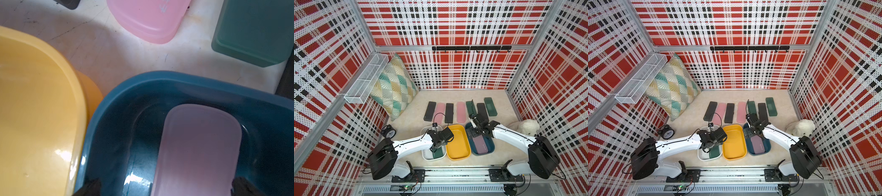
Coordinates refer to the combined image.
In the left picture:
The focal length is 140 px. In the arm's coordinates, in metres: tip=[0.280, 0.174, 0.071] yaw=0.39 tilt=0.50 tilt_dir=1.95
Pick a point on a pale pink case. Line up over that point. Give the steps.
Pale pink case: at (198, 160)
Spot straight below the gripper: (169, 167)
Gap right in the image ≈ 0.028 m
Gap up in the image ≈ 0.007 m
Image right, in the arm's axes = (cos(yaw), sin(yaw)) = (cos(0.39), sin(0.39)) = (0.925, 0.380)
Image up, in the arm's axes = (-sin(yaw), cos(yaw)) = (-0.380, 0.925)
Move = gap right × image right + gap up × image up = 0.028 × (0.925, 0.380) + 0.007 × (-0.380, 0.925) = (0.023, 0.017) m
New position = tip + move = (0.280, 0.174) + (0.023, 0.017) = (0.303, 0.191) m
Distance to move = √(0.023² + 0.017²) = 0.029 m
Lined up already (within 0.02 m)? 0.029 ≥ 0.02, so no
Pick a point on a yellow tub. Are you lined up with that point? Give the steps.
Yellow tub: at (17, 127)
Spot straight below the gripper: (169, 167)
Gap right in the image ≈ -0.168 m
Gap up in the image ≈ 0.034 m
Image right, in the arm's axes = (cos(yaw), sin(yaw)) = (cos(0.39), sin(0.39)) = (0.925, 0.380)
Image up, in the arm's axes = (-sin(yaw), cos(yaw)) = (-0.380, 0.925)
Move = gap right × image right + gap up × image up = -0.168 × (0.925, 0.380) + 0.034 × (-0.380, 0.925) = (-0.168, -0.032) m
New position = tip + move = (0.280, 0.174) + (-0.168, -0.032) = (0.112, 0.142) m
Distance to move = √((-0.168)² + (-0.032)²) = 0.171 m
Lined up (within 0.02 m)? 0.171 ≥ 0.02, so no
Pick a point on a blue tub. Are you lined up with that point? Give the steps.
Blue tub: at (289, 138)
Spot straight below the gripper: (169, 167)
Gap right in the image ≈ 0.099 m
Gap up in the image ≈ 0.031 m
Image right, in the arm's axes = (cos(yaw), sin(yaw)) = (cos(0.39), sin(0.39)) = (0.925, 0.380)
Image up, in the arm's axes = (-sin(yaw), cos(yaw)) = (-0.380, 0.925)
Move = gap right × image right + gap up × image up = 0.099 × (0.925, 0.380) + 0.031 × (-0.380, 0.925) = (0.080, 0.066) m
New position = tip + move = (0.280, 0.174) + (0.080, 0.066) = (0.360, 0.240) m
Distance to move = √(0.080² + 0.066²) = 0.104 m
Lined up (within 0.02 m)? 0.104 ≥ 0.02, so no
